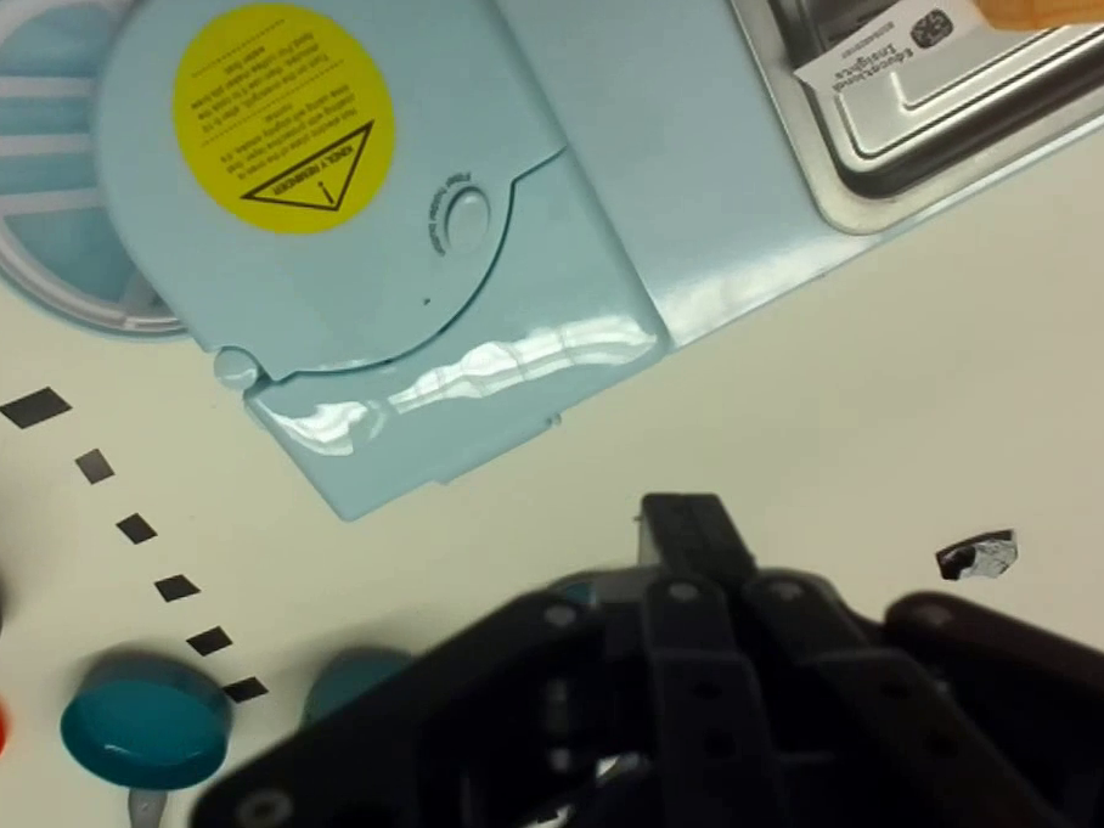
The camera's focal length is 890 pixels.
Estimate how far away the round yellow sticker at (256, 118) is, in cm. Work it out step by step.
Real size ≈ 6.4 cm
Edge pixels: (174, 118), (393, 118)
Apparent size = 393 − 174 = 219 px
Distance from the camera = focal length × real size / apparent size = 890 × 6.4 / 219 = 26.0 cm
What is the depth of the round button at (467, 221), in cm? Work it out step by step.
Real size ≈ 1.9 cm
Edge pixels: (467, 189), (467, 252)
Apparent size = 252 − 189 = 63 px
Distance from the camera = focal length × real size / apparent size = 890 × 1.9 / 63 = 26.8 cm
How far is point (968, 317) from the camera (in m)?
0.52
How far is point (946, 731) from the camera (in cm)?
9.1
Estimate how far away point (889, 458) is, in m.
0.56
